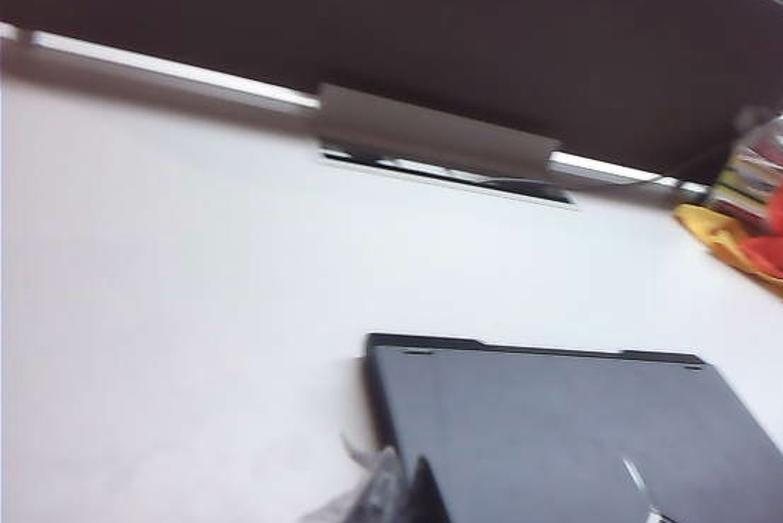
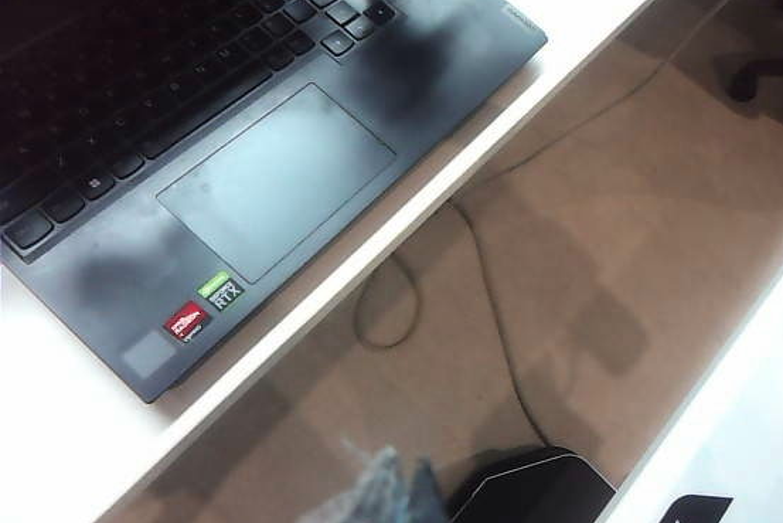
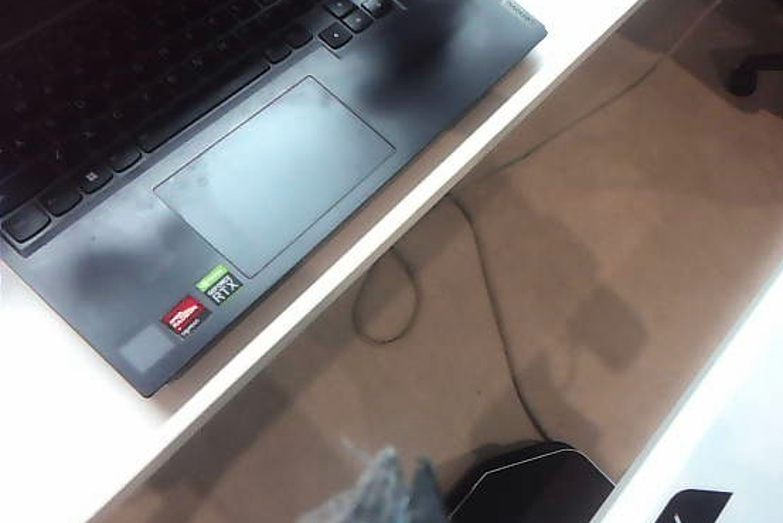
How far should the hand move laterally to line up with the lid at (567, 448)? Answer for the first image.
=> That's 8.2cm right.
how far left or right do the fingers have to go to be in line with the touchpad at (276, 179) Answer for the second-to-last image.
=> I'd say 10.6cm left.
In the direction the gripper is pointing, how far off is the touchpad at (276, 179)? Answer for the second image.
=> 28.3cm or so.
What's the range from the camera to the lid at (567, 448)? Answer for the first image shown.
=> The camera is 47.5cm from the lid at (567, 448).
